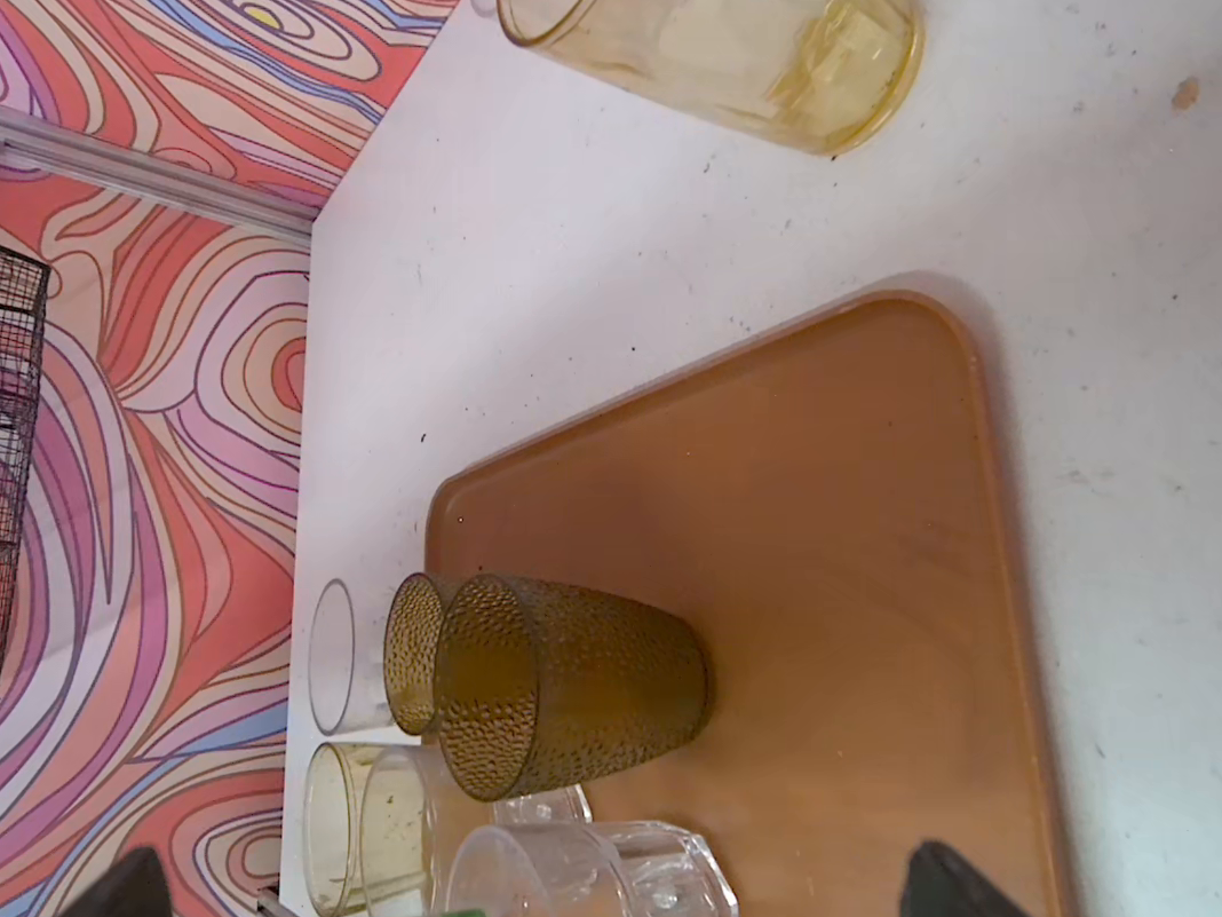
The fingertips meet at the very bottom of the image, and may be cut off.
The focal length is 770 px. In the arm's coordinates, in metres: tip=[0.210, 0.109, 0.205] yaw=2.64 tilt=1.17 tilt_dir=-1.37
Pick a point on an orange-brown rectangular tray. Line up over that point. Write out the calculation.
Orange-brown rectangular tray: at (777, 496)
Where the gripper would land: (1149, 788)
Offset right in the picture ≈ -0.102 m
Offset up in the picture ≈ 0.094 m
Picture right, in the arm's axes = (cos(yaw), sin(yaw)) = (cos(2.64), sin(2.64)) = (-0.877, 0.481)
Picture up, in the arm's axes = (-sin(yaw), cos(yaw)) = (-0.481, -0.877)
Move = offset right × picture right + offset up × picture up = -0.102 × (-0.877, 0.481) + 0.094 × (-0.481, -0.877) = (0.044, -0.132) m
New position = tip + move = (0.210, 0.109) + (0.044, -0.132) = (0.254, -0.023) m
Length of the move = √(0.044² + (-0.132)²) = 0.139 m
Already lined up (within 0.02 m)? 0.139 ≥ 0.02, so no
